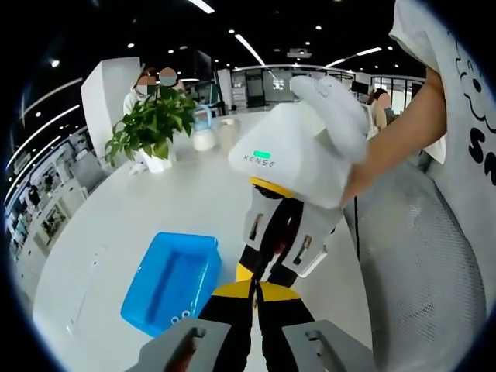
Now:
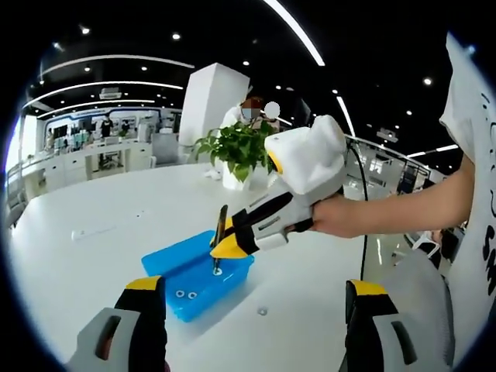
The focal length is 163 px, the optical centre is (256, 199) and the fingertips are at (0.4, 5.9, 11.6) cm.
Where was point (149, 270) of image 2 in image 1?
[135, 320]
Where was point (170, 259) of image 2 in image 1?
[143, 293]
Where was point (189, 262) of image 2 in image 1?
[160, 282]
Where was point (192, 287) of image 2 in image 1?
[181, 305]
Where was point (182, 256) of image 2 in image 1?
[150, 280]
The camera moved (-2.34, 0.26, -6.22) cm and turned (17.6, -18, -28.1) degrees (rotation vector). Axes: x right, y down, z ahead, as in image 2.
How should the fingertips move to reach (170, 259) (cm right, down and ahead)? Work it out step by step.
In image 1: (143, 293)
Lens distortion: too large to triangulate
Estimated depth ≈ 26.0 cm
Right of the camera ≈ -16.0 cm
Down from the camera ≈ 11.1 cm
From the fingertips = (right, down, depth) − fingertips = (-16.0, 11.1, 26.0) − (0.4, 5.9, 11.6) = (-16.4, 5.2, 14.4) cm
Is that point where the fingertips would close? no
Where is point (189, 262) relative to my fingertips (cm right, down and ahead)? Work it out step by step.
In image 1: (160, 282)
Lens distortion: too large to triangulate
Estimated depth ≈ 29.4 cm
Right of the camera ≈ -13.6 cm
Down from the camera ≈ 12.7 cm
From the fingertips = (right, down, depth) − fingertips = (-13.6, 12.7, 29.4) − (0.4, 5.9, 11.6) = (-14.0, 6.8, 17.8) cm
Is that point where the fingertips would close? no
